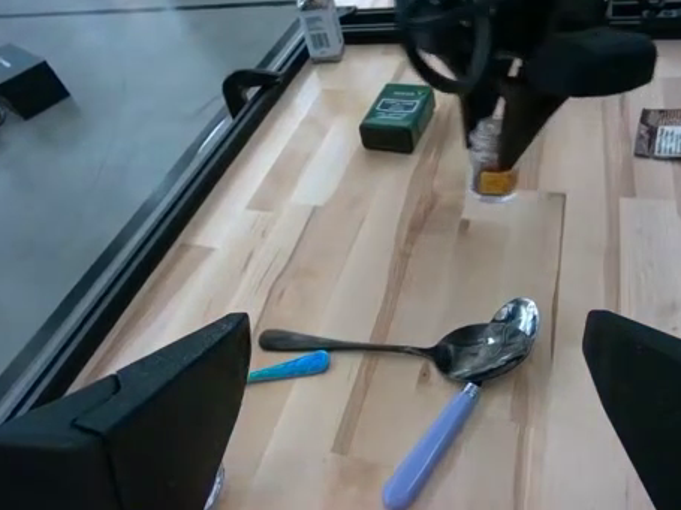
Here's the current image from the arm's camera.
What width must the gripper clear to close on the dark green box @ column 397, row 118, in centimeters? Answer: 6.5 centimeters
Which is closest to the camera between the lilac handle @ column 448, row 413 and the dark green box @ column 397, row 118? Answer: the lilac handle
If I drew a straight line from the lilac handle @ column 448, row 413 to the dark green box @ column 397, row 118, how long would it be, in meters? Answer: 0.305 meters
